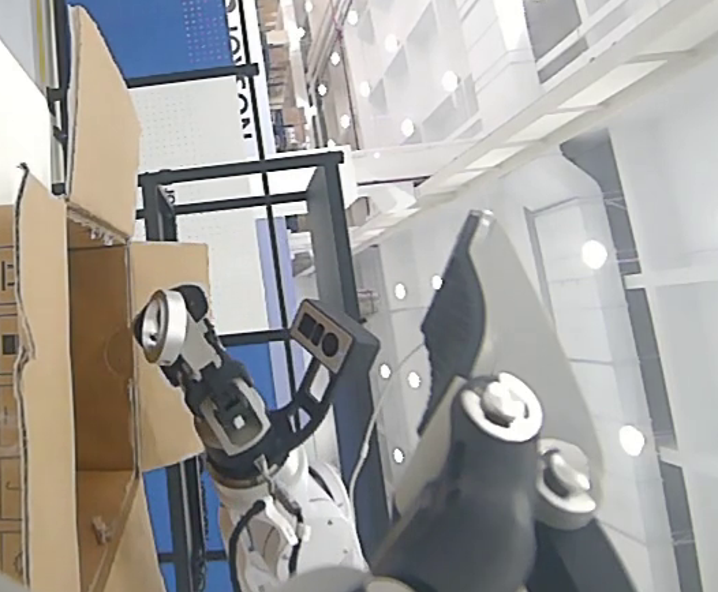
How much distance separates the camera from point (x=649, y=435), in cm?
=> 543.7cm, roughly.
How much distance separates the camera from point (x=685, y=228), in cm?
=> 510.0cm, roughly.
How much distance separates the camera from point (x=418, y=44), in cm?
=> 583.2cm, roughly.
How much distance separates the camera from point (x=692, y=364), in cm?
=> 520.5cm, roughly.
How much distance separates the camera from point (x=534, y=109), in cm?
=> 510.9cm, roughly.
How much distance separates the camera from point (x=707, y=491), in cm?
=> 523.5cm, roughly.
